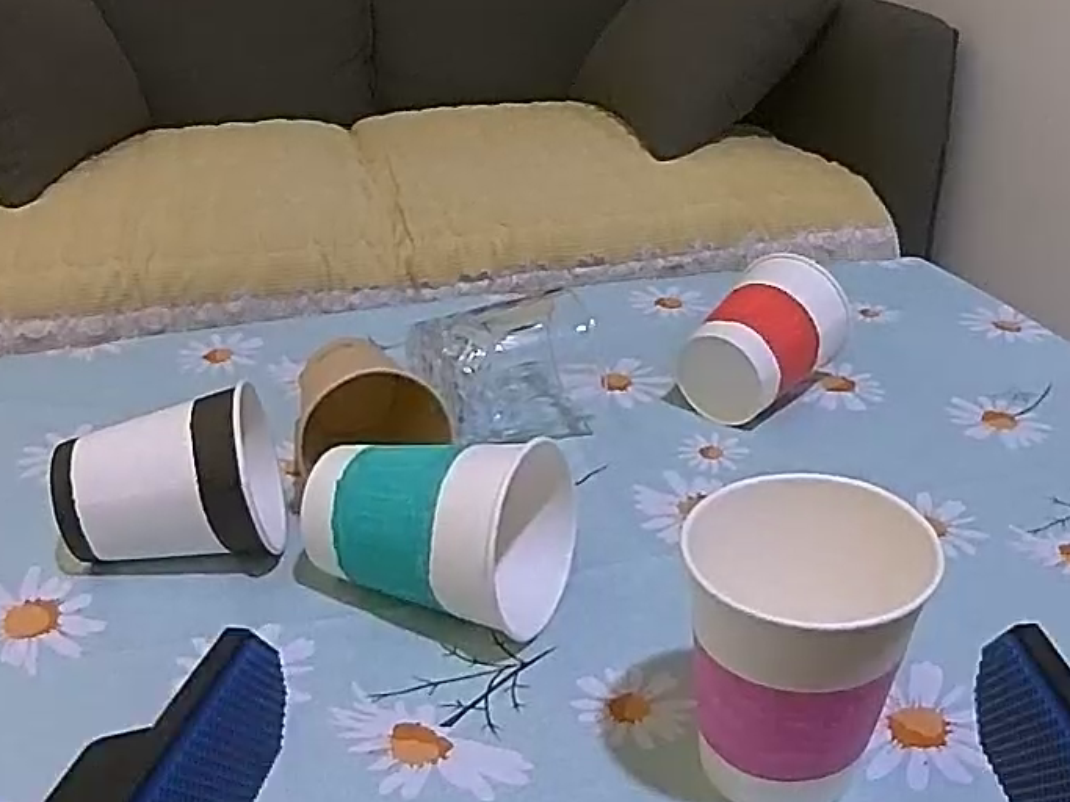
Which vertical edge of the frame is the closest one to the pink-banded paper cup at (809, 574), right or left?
right
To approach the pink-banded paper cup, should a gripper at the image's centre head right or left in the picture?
right
